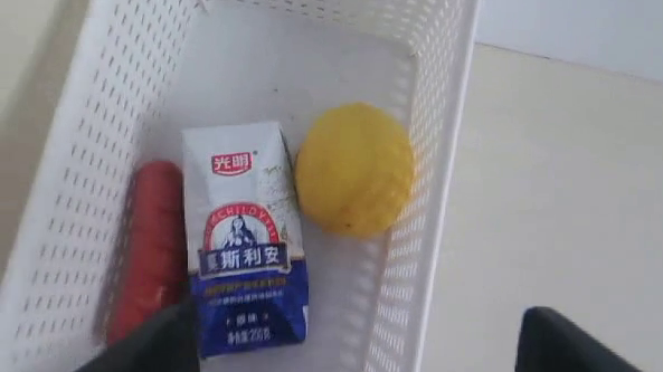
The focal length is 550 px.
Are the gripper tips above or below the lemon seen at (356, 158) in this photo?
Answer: Below.
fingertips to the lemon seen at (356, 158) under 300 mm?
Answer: Yes.
